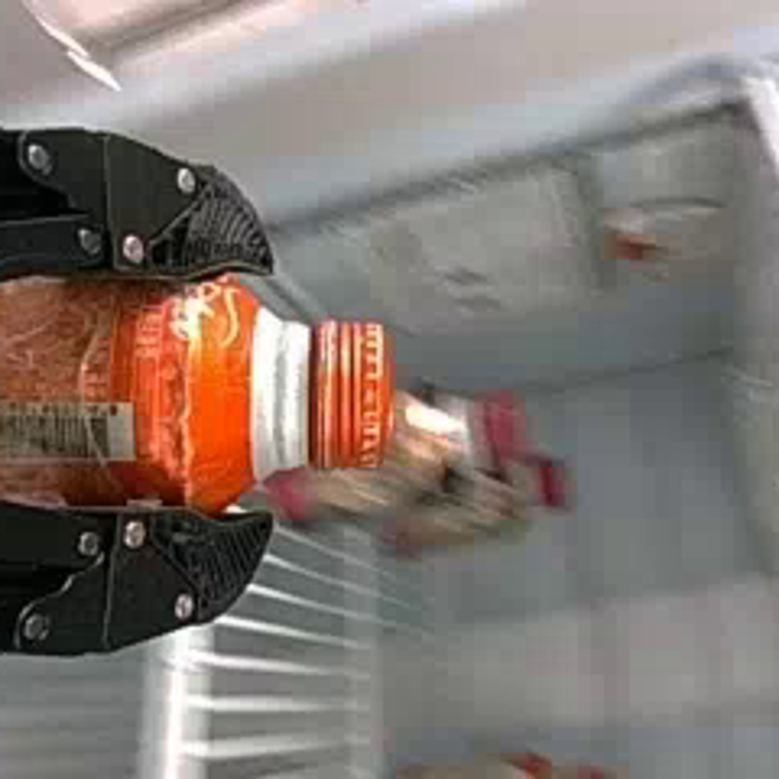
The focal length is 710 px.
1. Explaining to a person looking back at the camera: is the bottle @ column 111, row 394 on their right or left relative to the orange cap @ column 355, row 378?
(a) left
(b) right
b
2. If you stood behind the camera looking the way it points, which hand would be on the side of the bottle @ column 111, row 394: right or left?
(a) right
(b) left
b
